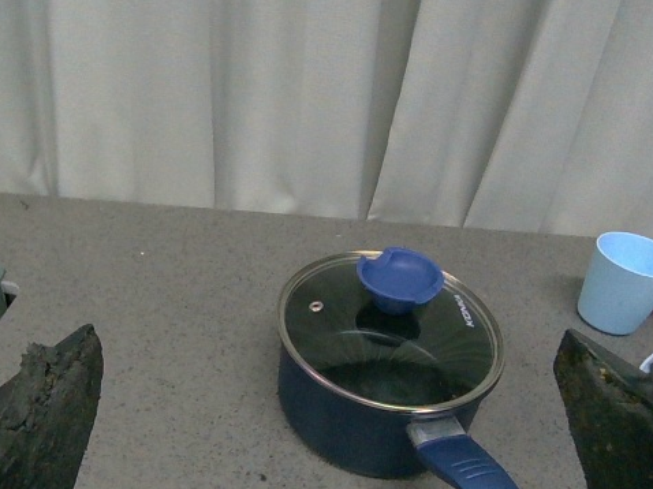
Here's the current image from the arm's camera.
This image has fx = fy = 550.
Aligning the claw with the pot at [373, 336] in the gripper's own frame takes 0.066 m to the right and 0.200 m down.
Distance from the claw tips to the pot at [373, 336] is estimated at 0.323 m.
